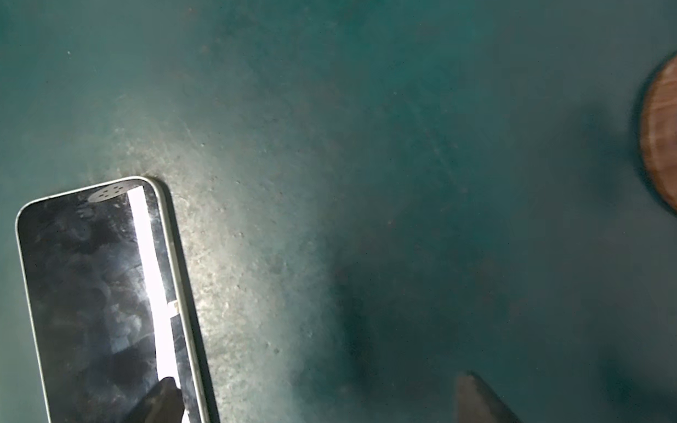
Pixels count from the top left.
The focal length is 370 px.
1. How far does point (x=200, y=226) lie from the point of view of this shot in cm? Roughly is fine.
18 centimeters
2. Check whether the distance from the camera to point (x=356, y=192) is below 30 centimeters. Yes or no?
Yes
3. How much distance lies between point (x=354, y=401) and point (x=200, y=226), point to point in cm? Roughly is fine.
11 centimeters
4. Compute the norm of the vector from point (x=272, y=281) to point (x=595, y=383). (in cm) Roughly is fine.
17 centimeters
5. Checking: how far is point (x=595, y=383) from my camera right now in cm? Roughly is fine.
20 centimeters
